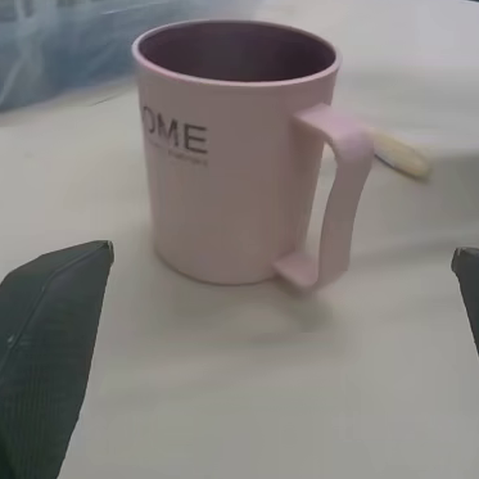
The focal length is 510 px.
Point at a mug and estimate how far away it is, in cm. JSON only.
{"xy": [240, 121], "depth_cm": 17.3}
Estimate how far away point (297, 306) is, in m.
0.204
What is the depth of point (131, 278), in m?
0.214
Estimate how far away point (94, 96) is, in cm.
37.5
